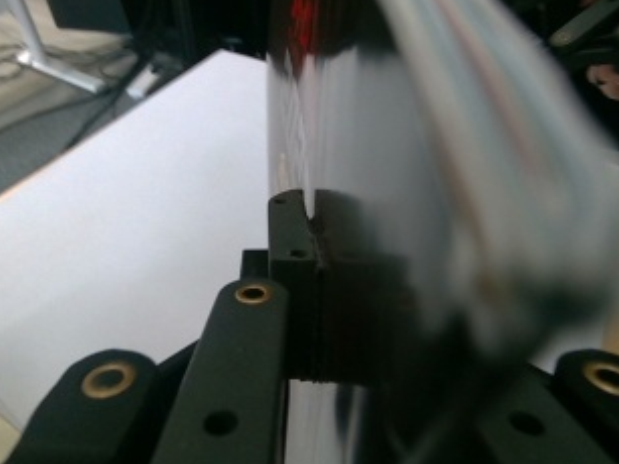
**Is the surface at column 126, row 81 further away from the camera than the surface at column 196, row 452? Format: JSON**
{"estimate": true}

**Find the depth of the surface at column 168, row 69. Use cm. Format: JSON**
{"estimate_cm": 185}

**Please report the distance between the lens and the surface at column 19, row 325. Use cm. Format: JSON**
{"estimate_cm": 31}

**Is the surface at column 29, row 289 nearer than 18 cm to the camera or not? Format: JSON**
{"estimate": false}

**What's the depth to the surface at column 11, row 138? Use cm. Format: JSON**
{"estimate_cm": 152}

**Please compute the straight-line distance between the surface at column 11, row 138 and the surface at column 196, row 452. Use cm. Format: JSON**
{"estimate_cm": 187}

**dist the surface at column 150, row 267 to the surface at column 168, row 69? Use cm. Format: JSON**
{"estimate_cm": 174}

